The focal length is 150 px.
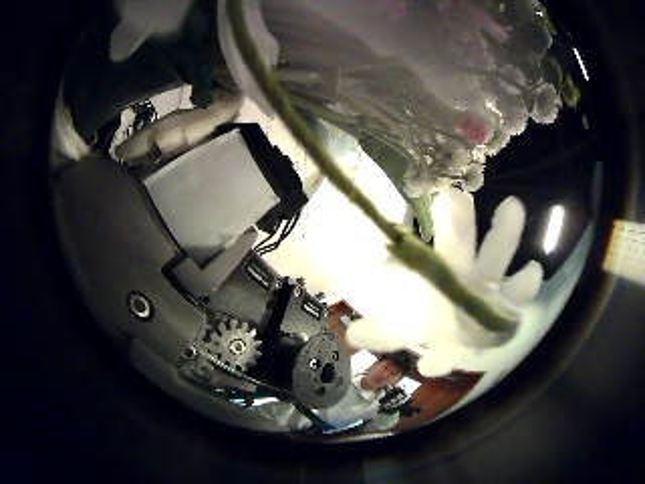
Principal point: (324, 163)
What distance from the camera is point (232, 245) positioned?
0.254 meters

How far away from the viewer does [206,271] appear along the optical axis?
0.457 ft

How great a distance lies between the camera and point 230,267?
19.2 cm

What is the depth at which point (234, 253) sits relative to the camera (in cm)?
23.4

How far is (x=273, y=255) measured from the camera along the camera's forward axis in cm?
102.0
